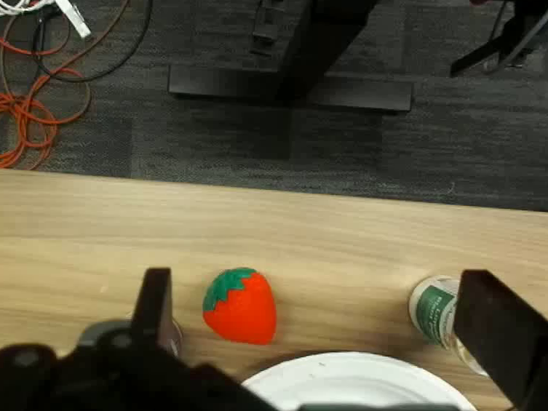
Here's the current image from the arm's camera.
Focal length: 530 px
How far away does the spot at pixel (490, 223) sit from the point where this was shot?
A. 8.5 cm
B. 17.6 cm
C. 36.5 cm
C
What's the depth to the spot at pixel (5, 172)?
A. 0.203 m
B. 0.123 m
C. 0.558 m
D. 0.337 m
D
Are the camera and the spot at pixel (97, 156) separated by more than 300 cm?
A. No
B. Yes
A
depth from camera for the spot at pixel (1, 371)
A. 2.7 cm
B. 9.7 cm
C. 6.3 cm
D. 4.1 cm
B
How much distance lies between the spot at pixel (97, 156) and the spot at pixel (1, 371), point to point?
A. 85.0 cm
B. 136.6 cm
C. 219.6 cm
B
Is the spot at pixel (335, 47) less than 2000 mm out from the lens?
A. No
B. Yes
B
